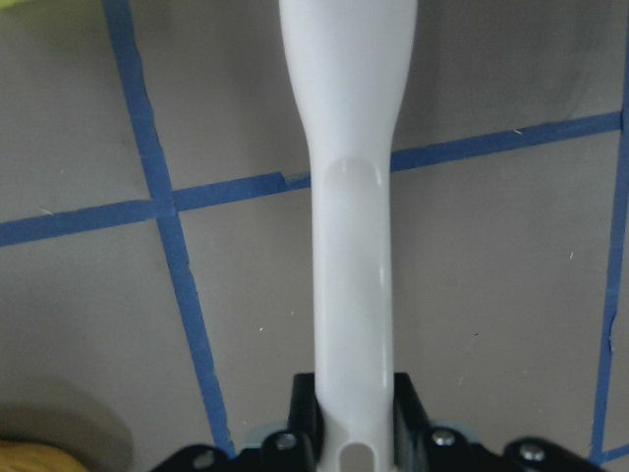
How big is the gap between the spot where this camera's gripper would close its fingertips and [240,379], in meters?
0.095

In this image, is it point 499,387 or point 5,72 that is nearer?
point 5,72

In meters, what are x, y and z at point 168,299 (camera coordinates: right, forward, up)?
(-0.070, 0.217, -0.029)

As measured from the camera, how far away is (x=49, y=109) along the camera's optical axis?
0.599ft

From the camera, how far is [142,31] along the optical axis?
0.595 feet

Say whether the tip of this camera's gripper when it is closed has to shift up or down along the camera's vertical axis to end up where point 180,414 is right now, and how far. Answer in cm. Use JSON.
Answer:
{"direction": "down", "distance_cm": 3.4}

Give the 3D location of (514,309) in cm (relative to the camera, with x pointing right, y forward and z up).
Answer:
(11.5, 26.5, -4.2)

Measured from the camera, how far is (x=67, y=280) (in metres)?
0.204

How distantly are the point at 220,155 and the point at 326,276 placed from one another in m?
0.092

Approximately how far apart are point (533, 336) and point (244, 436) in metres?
0.179

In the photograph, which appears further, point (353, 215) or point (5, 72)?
point (5, 72)

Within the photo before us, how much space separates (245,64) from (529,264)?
18.6 cm

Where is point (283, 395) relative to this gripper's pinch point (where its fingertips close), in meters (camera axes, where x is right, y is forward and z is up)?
(-0.030, 0.087, -0.028)

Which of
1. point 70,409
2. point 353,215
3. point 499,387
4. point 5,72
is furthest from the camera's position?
point 499,387

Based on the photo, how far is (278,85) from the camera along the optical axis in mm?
199

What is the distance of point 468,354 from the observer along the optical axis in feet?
0.878

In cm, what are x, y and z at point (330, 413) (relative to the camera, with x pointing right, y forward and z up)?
(0.4, 13.7, -5.3)

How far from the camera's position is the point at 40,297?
0.204 meters

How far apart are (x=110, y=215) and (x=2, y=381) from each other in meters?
0.096

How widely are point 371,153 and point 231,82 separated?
0.086 metres

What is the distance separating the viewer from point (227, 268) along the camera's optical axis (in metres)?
0.219

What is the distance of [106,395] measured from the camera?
0.225 meters

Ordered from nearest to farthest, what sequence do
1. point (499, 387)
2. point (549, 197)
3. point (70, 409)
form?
point (70, 409) → point (549, 197) → point (499, 387)

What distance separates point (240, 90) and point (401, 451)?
0.499 feet

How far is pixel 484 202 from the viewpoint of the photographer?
0.784ft

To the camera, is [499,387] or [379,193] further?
[499,387]

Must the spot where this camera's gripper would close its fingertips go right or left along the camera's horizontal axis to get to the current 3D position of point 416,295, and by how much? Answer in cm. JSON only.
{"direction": "right", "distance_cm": 4.2}
